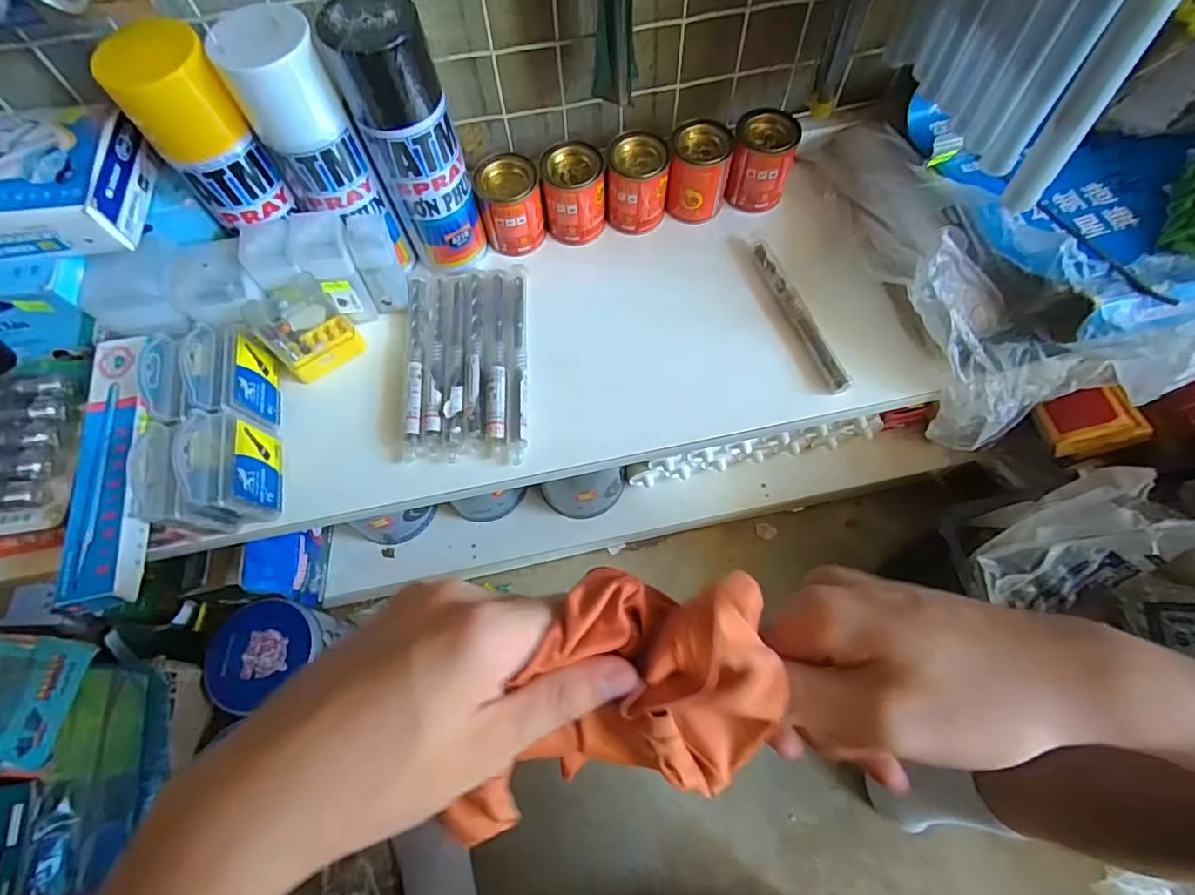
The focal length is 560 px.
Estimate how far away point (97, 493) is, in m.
0.387
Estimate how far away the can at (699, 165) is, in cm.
50.8
